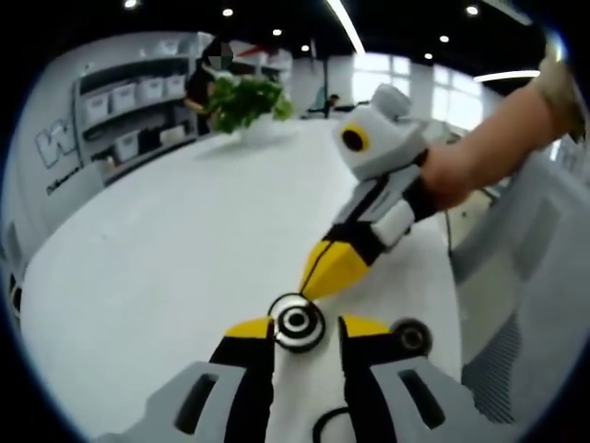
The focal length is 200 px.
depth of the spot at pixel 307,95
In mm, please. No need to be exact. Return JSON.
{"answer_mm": 4077}

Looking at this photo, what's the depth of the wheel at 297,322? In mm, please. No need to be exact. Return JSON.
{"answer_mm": 136}

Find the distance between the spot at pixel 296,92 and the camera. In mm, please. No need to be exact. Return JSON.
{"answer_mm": 4123}

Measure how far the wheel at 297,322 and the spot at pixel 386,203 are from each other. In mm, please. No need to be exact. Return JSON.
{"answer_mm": 111}

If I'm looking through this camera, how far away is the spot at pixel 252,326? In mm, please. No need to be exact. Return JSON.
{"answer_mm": 93}

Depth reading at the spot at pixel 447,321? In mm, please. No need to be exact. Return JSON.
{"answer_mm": 136}

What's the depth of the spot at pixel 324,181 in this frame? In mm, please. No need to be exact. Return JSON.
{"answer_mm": 394}

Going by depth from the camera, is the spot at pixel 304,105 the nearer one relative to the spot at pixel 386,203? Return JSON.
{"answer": false}

